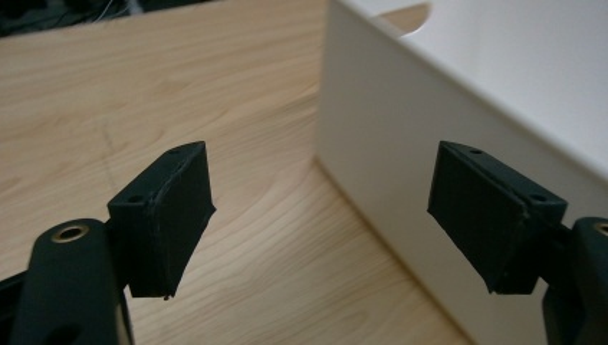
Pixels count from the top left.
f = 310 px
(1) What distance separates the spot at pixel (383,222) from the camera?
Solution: Approx. 23.3 centimetres.
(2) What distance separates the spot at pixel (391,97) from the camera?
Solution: Approx. 18.1 centimetres.
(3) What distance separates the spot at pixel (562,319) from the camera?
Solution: Approx. 6.6 centimetres.
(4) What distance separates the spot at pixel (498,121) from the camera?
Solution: Approx. 13.1 centimetres.
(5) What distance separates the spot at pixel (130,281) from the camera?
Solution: Approx. 7.6 centimetres.
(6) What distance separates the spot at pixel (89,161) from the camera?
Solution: Approx. 26.7 centimetres.
